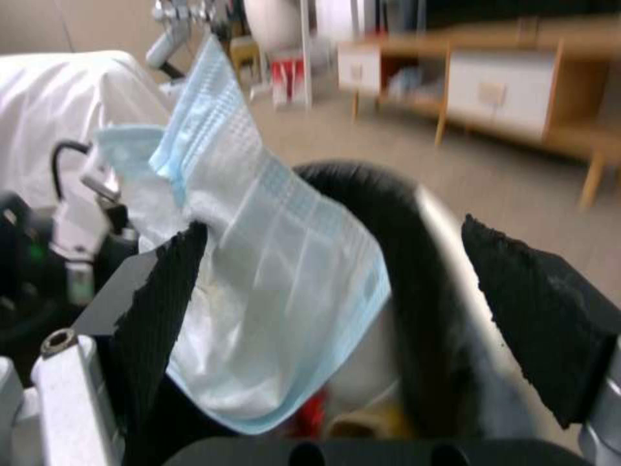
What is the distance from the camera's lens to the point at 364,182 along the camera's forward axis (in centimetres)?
27.9

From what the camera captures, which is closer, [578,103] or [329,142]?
[578,103]

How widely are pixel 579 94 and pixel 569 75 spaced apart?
89mm

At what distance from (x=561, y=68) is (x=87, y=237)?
4.549 feet

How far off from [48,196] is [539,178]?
1530 millimetres

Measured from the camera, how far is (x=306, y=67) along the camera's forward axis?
8.716ft

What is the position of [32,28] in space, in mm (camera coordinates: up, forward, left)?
(1466, 2985, 2654)

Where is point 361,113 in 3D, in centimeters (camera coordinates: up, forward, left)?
(66.1, 230.8, -36.6)

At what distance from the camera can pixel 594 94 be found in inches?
45.55

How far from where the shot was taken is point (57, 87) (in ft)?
1.808

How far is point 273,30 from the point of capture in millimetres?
2829

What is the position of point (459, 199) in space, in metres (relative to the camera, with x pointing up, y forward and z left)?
(0.099, 1.207, -0.566)

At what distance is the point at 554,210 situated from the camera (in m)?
1.067

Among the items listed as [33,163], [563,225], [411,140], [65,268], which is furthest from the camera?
[411,140]

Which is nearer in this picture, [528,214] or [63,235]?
[63,235]

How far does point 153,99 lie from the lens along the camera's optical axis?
696 millimetres

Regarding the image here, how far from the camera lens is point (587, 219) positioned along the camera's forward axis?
3.282ft

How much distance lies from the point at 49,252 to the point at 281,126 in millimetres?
2188

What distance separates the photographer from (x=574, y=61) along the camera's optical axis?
1.080 metres

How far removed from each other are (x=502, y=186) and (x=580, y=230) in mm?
309

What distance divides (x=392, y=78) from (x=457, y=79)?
509 millimetres

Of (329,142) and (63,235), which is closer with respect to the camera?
(63,235)

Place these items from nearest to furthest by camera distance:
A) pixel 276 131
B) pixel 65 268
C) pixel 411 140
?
pixel 65 268 → pixel 411 140 → pixel 276 131
